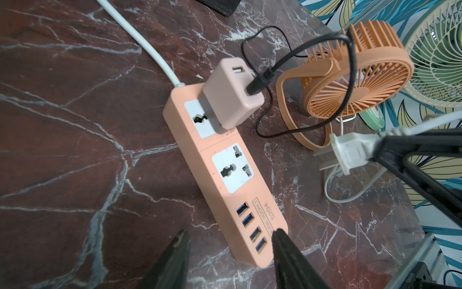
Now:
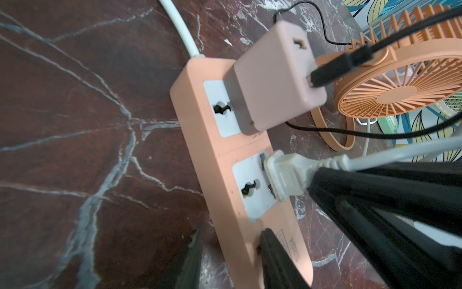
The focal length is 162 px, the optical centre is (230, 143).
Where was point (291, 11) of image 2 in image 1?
[258, 36]
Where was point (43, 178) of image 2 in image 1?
[64, 202]
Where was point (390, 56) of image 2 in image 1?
[335, 66]
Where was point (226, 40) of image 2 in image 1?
[197, 75]
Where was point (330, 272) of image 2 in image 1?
[314, 261]
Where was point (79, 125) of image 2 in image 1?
[86, 161]
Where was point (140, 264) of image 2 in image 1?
[137, 259]
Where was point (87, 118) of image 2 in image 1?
[91, 156]
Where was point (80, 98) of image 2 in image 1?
[86, 142]
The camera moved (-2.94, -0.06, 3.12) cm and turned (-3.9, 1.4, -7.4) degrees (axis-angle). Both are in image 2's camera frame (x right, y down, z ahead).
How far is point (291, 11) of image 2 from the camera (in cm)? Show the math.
In image 1: (258, 36)
Lens distortion: small, but non-square pixels can throw off triangulation
Estimated depth ~ 26.7 cm
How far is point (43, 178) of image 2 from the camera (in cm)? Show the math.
In image 1: (64, 202)
Lens distortion: small
Without the rotation = (64, 202) rotated by (3.9, -1.4, 7.4) degrees = (53, 169)
Shift in x = 53 - 43 = 10 px
Pixels from centre = 53 - 230 = -177 px
Depth = (focal length * move right - pixels from centre * move ahead) / shift = (162 * (-2.94) - (-177) * 3.12) / 10 = (-476.28 - (-552.24)) / 10 = 75.96 / 10 = 7.6 cm
